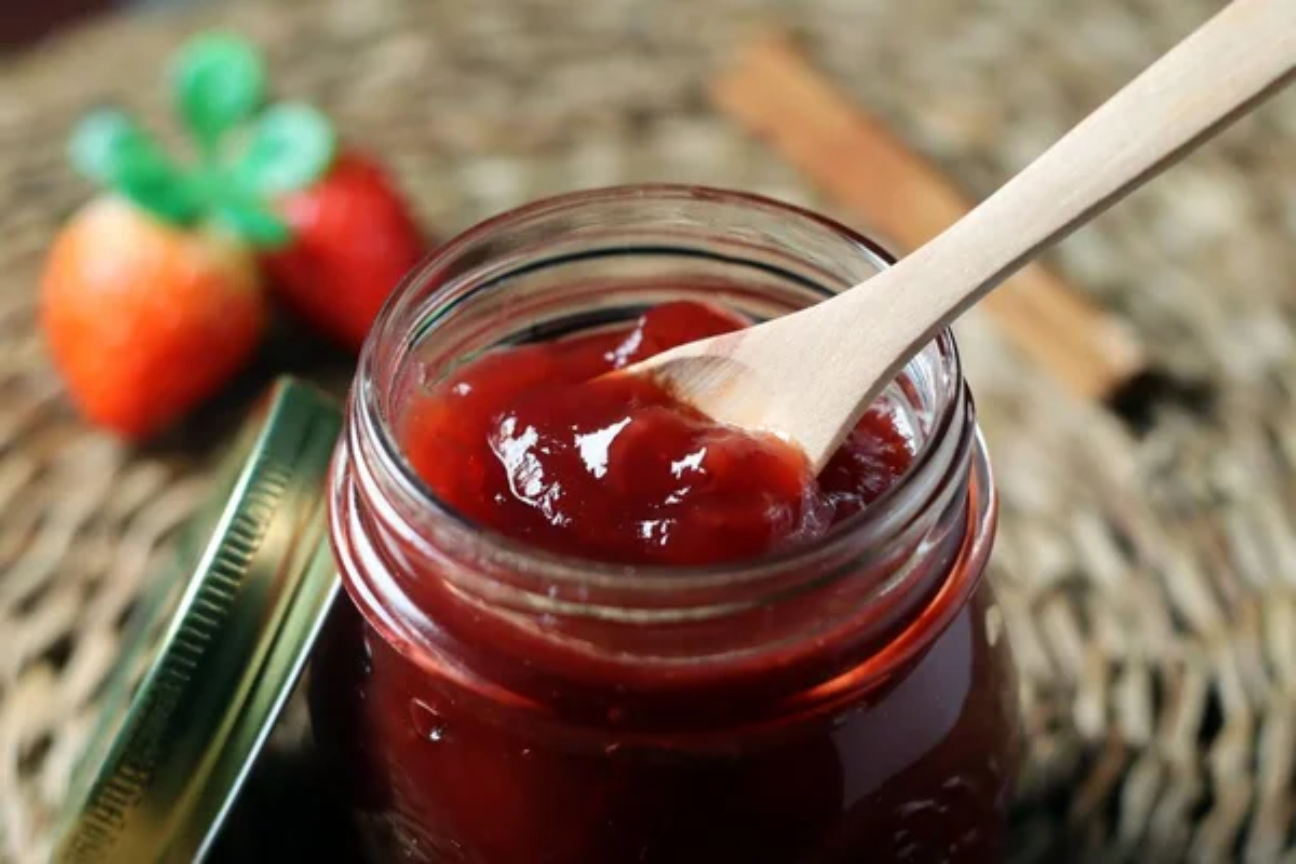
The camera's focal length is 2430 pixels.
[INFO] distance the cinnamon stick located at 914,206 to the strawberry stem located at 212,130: 113 millimeters
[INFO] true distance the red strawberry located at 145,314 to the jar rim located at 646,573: 168 millimeters
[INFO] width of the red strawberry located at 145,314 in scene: 34 millimeters
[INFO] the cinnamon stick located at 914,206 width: 13 millimeters
